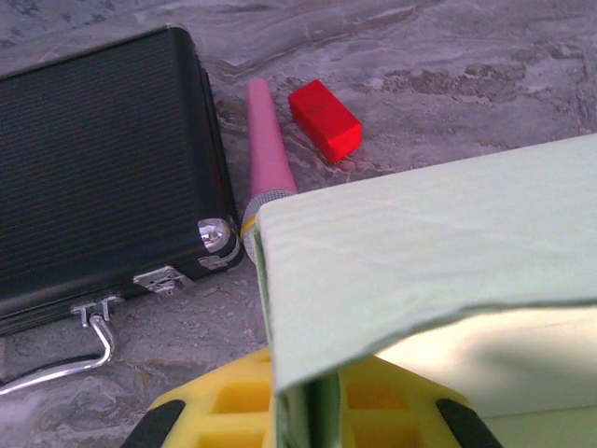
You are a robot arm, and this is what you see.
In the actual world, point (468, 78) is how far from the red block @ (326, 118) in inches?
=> 5.5 in
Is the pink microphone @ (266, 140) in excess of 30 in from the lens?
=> No
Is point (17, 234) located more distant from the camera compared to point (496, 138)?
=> No
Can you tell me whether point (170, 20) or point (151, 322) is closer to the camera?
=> Point (151, 322)
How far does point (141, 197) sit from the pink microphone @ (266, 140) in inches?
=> 4.0 in
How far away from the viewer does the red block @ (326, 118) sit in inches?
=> 11.1 in
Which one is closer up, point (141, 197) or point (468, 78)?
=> Point (141, 197)
